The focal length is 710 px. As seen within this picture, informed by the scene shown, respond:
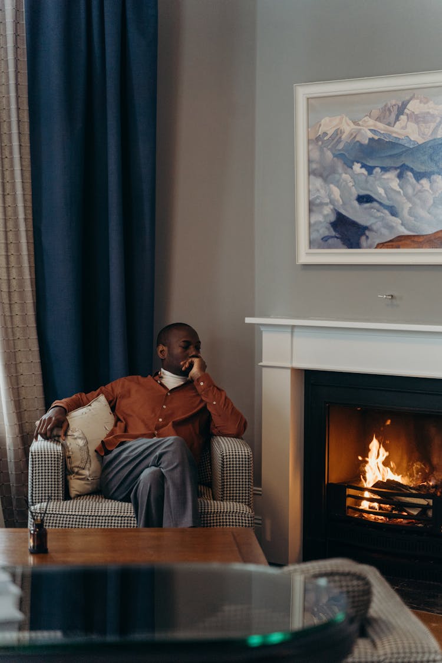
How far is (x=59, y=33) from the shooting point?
3.29m

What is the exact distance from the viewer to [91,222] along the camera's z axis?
3531 mm

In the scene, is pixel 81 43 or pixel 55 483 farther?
pixel 81 43

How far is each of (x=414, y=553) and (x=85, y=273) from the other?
2.04 m

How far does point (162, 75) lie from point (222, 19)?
16.0 inches

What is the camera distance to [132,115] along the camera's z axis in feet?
11.4

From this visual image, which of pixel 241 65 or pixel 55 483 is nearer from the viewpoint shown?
pixel 55 483

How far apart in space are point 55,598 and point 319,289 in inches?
94.3

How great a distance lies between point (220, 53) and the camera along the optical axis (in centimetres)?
345

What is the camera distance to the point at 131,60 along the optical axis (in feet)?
11.3

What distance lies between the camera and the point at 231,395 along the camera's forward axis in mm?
3523

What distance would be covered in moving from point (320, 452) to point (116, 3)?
7.65 ft

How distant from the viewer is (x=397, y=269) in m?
3.10

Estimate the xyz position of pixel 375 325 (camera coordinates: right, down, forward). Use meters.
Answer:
(0.66, -0.03, 2.99)

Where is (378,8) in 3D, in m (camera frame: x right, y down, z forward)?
(0.68, -1.41, 3.07)

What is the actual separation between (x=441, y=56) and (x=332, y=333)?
125 centimetres

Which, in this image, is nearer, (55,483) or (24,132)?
(55,483)

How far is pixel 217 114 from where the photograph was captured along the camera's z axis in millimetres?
3479

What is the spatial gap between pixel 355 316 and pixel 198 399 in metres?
0.80

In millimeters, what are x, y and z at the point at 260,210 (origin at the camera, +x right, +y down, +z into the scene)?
(189, -582, 3395)

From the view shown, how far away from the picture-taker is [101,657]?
875 millimetres
